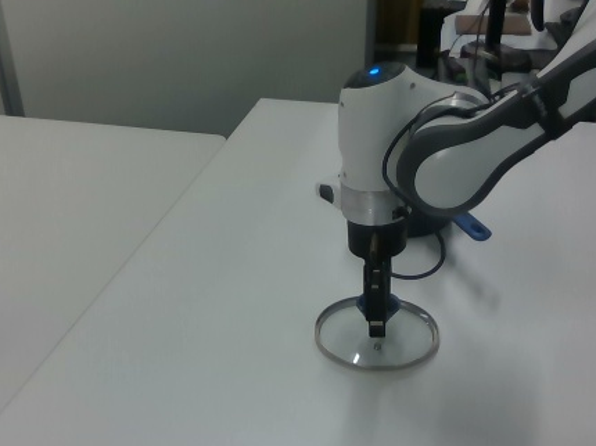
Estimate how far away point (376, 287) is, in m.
1.05
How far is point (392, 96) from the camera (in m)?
0.94
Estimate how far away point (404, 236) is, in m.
1.06
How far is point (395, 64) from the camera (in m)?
0.95
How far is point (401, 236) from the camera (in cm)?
105.4
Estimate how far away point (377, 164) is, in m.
0.98
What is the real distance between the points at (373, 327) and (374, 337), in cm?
1.7
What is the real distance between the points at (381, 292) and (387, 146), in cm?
18.7
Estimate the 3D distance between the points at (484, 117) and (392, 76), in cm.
12.5
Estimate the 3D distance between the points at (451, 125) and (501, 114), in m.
0.05
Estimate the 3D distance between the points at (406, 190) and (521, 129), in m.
0.13
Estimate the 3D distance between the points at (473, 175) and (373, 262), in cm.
22.0
